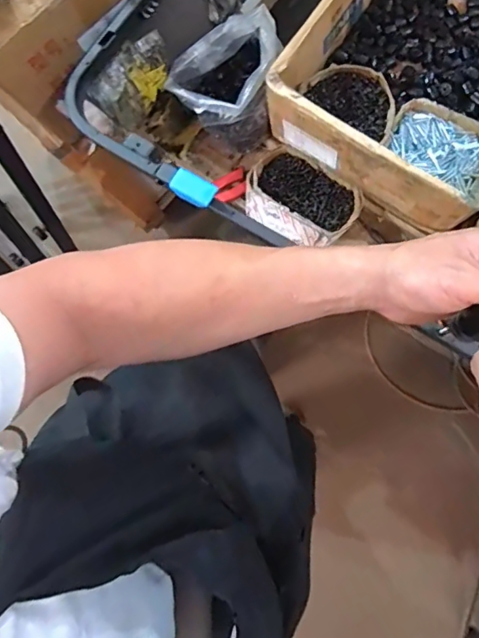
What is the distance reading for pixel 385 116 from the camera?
2.401 feet

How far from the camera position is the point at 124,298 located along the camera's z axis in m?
0.39

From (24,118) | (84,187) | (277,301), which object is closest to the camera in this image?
(277,301)

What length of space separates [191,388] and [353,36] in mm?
648

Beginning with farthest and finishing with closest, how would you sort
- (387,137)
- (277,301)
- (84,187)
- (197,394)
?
(84,187)
(387,137)
(197,394)
(277,301)

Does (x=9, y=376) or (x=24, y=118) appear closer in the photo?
(x=9, y=376)

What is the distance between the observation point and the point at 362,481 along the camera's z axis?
143.7 centimetres

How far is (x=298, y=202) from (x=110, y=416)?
0.43 meters

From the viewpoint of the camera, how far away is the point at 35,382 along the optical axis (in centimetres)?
39.8

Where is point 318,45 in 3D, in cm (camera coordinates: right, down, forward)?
(12.3, -43.1, 71.9)

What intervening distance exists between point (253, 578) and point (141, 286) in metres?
0.23

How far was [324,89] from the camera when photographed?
2.485 feet

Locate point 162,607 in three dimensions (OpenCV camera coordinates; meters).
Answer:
(-0.041, 0.162, 0.350)

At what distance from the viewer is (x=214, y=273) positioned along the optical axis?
395 millimetres

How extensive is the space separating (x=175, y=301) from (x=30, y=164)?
1387 millimetres

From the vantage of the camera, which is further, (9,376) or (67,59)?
(67,59)

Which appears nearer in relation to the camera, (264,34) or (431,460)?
(264,34)

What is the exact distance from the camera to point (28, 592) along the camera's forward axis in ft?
0.93

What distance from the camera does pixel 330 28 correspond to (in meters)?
0.72

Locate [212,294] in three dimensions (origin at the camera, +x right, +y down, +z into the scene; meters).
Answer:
(-0.019, -0.022, 0.393)

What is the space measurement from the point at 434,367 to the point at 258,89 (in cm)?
94.1

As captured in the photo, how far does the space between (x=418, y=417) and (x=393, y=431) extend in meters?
0.08

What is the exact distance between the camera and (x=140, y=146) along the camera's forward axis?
63.4 cm
